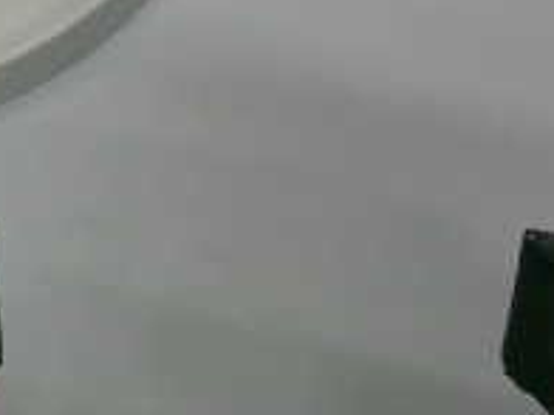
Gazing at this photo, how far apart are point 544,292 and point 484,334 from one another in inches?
1.81

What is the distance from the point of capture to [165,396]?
11.8 centimetres

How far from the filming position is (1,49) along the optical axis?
0.151 metres

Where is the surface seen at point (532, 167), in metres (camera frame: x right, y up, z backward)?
(0.061, 0.009, -0.157)

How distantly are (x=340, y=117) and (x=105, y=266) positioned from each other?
0.070 meters

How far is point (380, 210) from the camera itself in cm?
14.6

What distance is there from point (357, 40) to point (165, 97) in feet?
0.185

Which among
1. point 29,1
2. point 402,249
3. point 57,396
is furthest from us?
point 29,1

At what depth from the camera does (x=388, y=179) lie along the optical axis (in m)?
0.151

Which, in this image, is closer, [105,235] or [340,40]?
[105,235]

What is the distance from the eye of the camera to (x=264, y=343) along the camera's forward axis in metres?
0.126

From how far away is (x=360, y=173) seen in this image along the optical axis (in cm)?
15.1

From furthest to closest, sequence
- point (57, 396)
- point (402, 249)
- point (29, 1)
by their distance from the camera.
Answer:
point (29, 1), point (402, 249), point (57, 396)

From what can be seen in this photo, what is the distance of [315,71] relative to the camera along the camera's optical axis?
0.167m

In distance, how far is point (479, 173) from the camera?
0.155 meters

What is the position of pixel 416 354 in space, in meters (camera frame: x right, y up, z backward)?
(0.028, -0.030, -0.128)

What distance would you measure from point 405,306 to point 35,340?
0.078 meters

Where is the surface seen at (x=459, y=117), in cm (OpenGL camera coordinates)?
(4.5, 2.3, -16.3)

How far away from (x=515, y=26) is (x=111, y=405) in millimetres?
149

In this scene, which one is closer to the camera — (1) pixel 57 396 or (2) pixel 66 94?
(1) pixel 57 396

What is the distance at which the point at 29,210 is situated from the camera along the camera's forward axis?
0.136 metres

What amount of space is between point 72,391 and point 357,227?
0.071 meters
